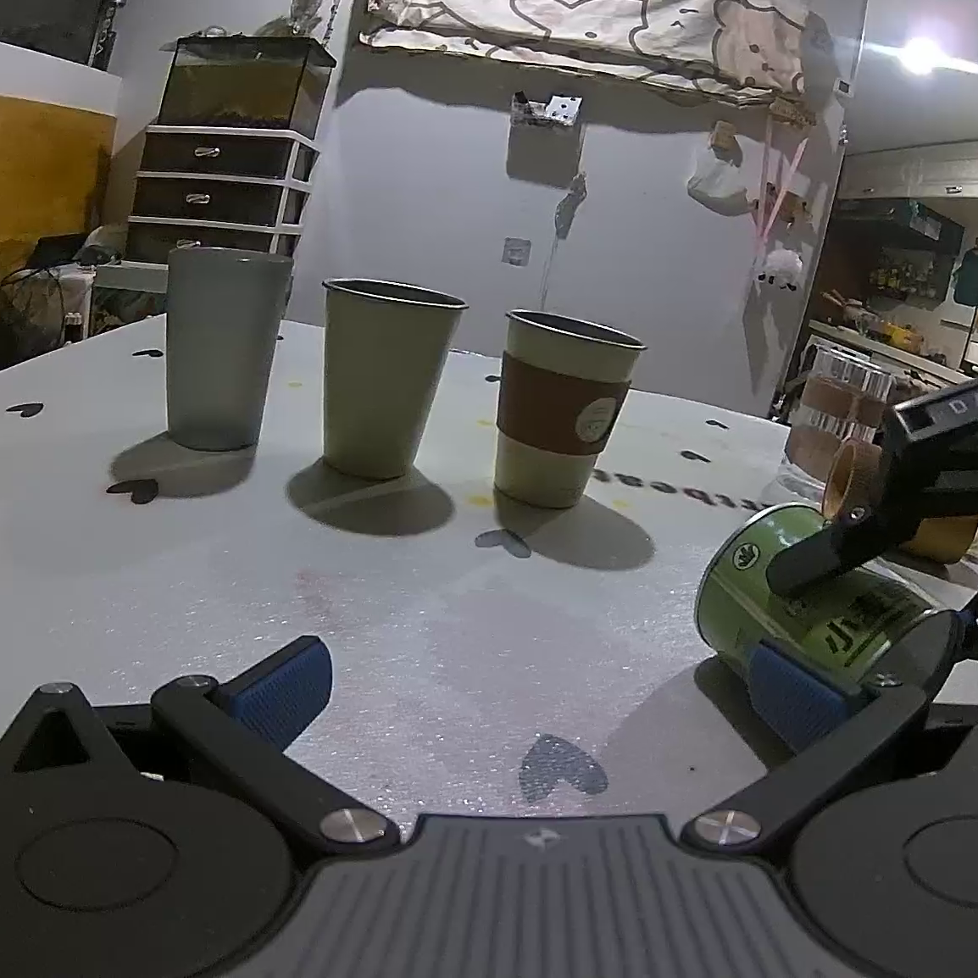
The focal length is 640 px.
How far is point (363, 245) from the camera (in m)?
1.227
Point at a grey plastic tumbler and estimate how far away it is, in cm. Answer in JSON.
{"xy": [228, 351], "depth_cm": 31.4}
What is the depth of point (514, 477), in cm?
36.6
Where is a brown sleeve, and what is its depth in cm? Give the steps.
Pixel: (567, 410)
Opposite edges: (499, 396), (614, 423)
Size in pixels = sqrt((614 - 499)^2 + (423 - 396)^2) = 118 px
Actual size ≈ 6.6 cm
Distance from the camera = focal length * actual size / size in pixels = 640 * 6.6 / 118 = 35.8 cm
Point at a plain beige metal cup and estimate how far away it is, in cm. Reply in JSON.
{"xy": [389, 376], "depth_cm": 32.4}
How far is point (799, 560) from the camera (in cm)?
19.7
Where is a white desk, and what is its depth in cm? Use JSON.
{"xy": [414, 622], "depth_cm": 23.6}
